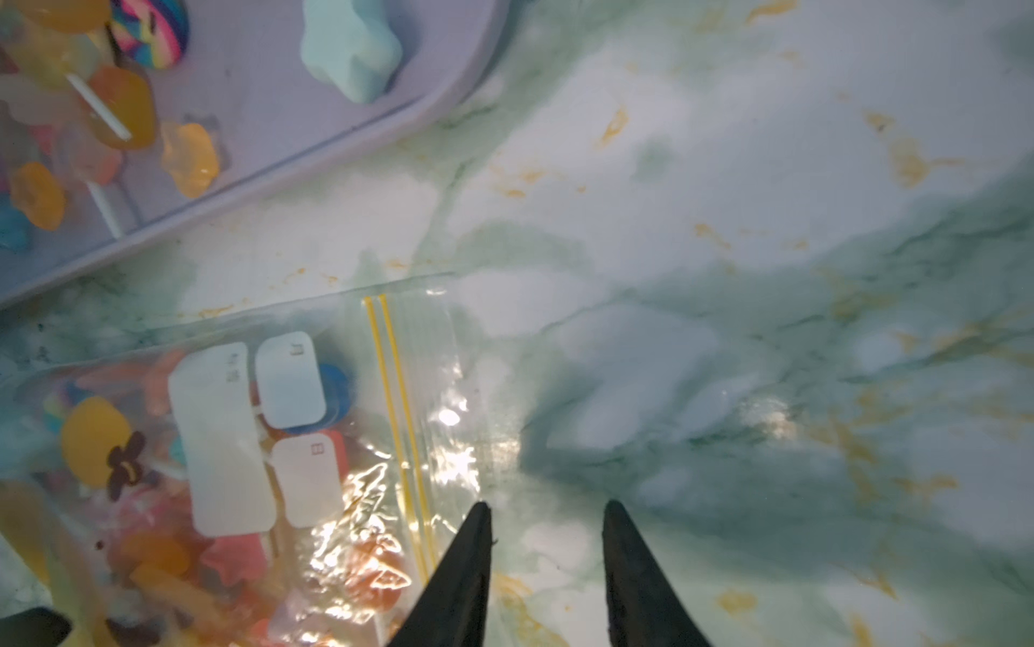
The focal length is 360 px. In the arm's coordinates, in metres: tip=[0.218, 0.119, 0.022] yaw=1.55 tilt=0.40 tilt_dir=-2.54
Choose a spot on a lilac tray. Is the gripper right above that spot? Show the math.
Lilac tray: at (285, 124)
Going straight down, the gripper lands at: (550, 490)
Error right in the picture ≈ -0.081 m
Error up in the picture ≈ 0.101 m
Picture right, in the arm's axes = (cos(yaw), sin(yaw)) = (cos(1.55), sin(1.55)) = (0.021, 1.000)
Picture up, in the arm's axes = (-sin(yaw), cos(yaw)) = (-1.000, 0.021)
Move = error right * picture right + error up * picture up = -0.081 * (0.021, 1.000) + 0.101 * (-1.000, 0.021) = (-0.103, -0.079) m
Goal = tip + move = (0.218, 0.119) + (-0.103, -0.079) = (0.115, 0.040) m
Length of the move = sqrt((-0.103)^2 + (-0.079)^2) = 0.130 m
Lined up (within 0.02 m)? 0.130 >= 0.02, so no
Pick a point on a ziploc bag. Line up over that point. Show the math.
Ziploc bag: at (238, 475)
Going straight down, the gripper lands at: (550, 490)
Error right in the picture ≈ -0.096 m
Error up in the picture ≈ 0.001 m
Picture right, in the arm's axes = (cos(yaw), sin(yaw)) = (cos(1.55), sin(1.55)) = (0.021, 1.000)
Picture up, in the arm's axes = (-sin(yaw), cos(yaw)) = (-1.000, 0.021)
Move = error right * picture right + error up * picture up = -0.096 * (0.021, 1.000) + 0.001 * (-1.000, 0.021) = (-0.003, -0.096) m
Goal = tip + move = (0.218, 0.119) + (-0.003, -0.096) = (0.215, 0.023) m
Length of the move = sqrt((-0.003)^2 + (-0.096)^2) = 0.096 m
Lined up to begin with (within 0.02 m)? 0.096 >= 0.02, so no
